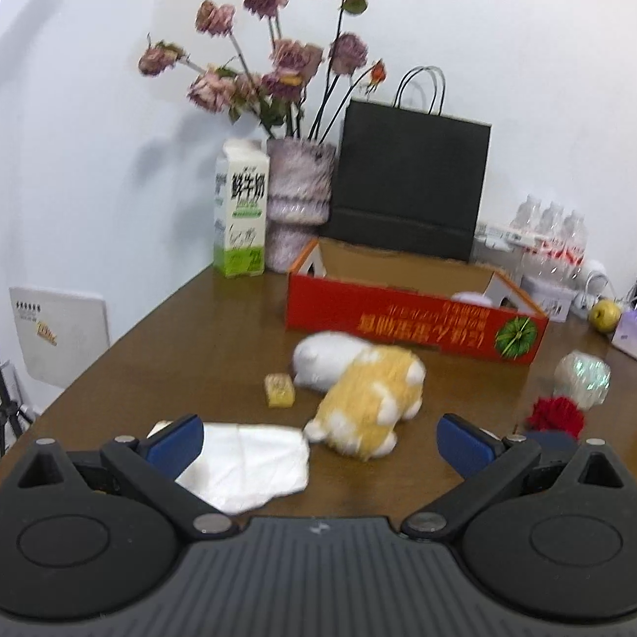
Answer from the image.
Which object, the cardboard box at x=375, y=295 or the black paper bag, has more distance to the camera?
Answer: the black paper bag
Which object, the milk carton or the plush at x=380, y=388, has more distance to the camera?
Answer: the milk carton
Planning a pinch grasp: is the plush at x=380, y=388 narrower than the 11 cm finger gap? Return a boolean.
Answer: true
